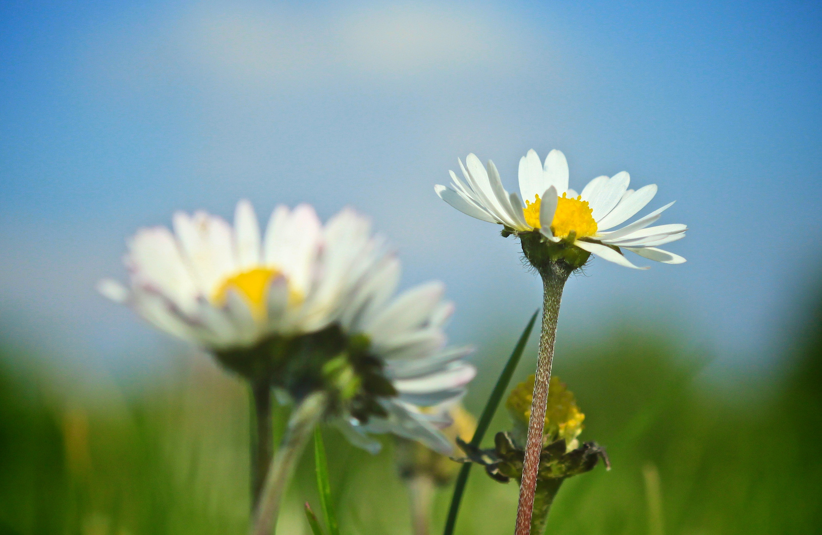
Give me the direct distance from the yellow flower center @ column 251, row 289 to the flower stem @ column 260, row 437. [cm] Digits only. -> 1.2
What's the distance from my viewpoint to the yellow pollen disc @ column 564, row 216? [cm] Digits only. -> 8.4
What's the depth to the flower stem @ column 260, row 437? [cm] Digits only. -> 6.7
From this vantage point, how far off is the white petal @ column 295, row 245? [cm] Digits only. -> 7.4
what is distance of the yellow flower center @ column 251, row 289 to the camera
[cm] Digits only. -> 6.8
How far off is pixel column 263, row 319 from whoever took this picture? [cm] Digits only. -> 6.4
